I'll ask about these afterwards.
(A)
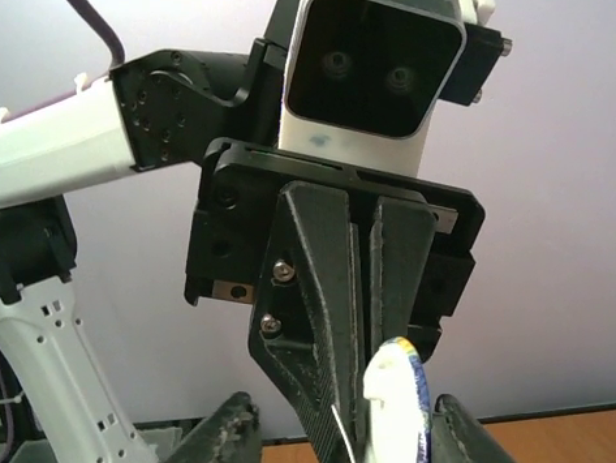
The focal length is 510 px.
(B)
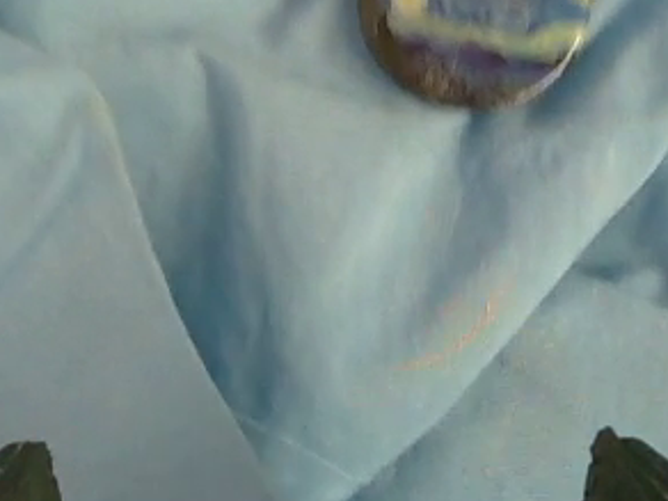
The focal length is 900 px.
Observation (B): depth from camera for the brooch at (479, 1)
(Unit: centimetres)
16.7 cm
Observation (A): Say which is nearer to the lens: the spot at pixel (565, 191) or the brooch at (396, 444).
the brooch at (396, 444)
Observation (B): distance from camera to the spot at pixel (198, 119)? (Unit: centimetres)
16.3 cm
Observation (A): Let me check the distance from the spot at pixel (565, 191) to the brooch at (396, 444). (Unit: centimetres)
72.1 cm
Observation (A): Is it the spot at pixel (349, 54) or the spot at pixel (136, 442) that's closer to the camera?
the spot at pixel (349, 54)
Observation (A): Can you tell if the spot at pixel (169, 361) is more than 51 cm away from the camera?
yes
